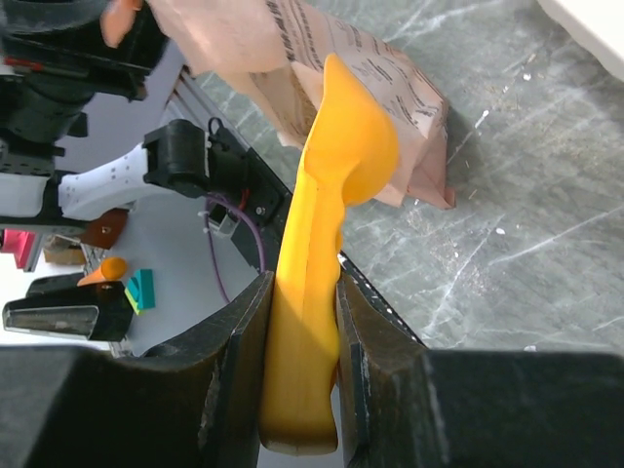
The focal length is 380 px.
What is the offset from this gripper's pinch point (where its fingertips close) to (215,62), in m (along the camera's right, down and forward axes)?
(-0.057, -0.121, 0.082)

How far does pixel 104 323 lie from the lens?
752 mm

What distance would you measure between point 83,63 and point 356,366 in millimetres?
307

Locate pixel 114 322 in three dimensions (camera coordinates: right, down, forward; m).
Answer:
(-0.412, 0.181, 0.765)

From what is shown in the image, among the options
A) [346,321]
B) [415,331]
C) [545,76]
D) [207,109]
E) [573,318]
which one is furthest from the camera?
[207,109]

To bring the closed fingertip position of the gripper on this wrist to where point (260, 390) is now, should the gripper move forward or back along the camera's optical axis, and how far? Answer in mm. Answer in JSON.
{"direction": "back", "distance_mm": 43}

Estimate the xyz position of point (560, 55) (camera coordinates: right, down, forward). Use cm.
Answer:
(21.0, -15.4, 33.0)

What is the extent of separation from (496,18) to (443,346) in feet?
1.06

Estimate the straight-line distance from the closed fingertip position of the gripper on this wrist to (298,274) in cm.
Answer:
1.7

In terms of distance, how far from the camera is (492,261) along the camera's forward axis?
35.3cm

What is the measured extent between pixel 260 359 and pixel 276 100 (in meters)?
0.20

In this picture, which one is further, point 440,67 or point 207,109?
point 207,109

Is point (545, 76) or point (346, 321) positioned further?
point (545, 76)

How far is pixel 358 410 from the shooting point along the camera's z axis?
5.3cm

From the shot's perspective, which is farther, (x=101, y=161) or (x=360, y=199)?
(x=101, y=161)

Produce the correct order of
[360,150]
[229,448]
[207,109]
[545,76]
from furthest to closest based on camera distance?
[207,109], [545,76], [360,150], [229,448]

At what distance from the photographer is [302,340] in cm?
11.8

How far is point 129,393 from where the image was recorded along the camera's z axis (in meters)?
0.04

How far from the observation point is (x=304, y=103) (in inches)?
10.52

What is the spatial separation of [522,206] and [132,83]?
0.35 metres

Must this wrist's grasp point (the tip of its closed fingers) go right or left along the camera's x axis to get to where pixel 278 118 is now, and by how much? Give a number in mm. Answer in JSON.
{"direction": "left", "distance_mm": 23}

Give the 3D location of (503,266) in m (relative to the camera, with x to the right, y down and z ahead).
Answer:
(0.168, 0.031, 0.347)

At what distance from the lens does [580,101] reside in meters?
0.32

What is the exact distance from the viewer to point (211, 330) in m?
0.09

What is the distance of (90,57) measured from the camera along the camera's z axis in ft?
0.89

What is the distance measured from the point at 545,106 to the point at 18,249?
146.9 centimetres

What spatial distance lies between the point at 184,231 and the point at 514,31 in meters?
0.56
